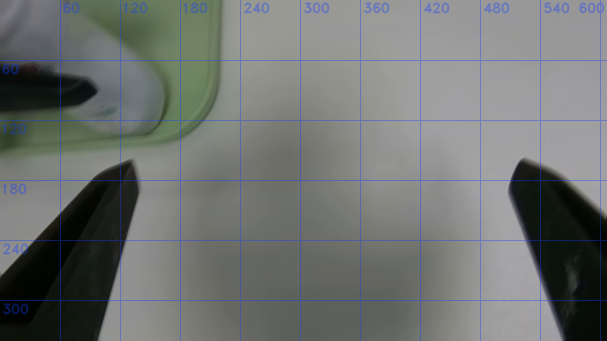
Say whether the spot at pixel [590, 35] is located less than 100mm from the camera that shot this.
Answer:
no
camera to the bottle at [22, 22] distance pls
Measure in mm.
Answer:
160mm
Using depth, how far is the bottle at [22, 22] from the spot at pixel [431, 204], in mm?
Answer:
174mm
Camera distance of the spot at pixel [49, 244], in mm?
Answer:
86mm
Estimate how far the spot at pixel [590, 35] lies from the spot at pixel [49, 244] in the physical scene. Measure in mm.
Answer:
229mm
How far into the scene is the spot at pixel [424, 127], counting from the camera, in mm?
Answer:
227mm
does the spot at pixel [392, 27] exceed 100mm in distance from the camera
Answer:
yes
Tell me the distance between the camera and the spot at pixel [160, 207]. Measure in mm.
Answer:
250mm
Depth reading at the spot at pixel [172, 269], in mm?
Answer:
241mm
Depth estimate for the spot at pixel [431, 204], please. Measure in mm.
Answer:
219mm
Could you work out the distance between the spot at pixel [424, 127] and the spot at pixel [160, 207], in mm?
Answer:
137mm
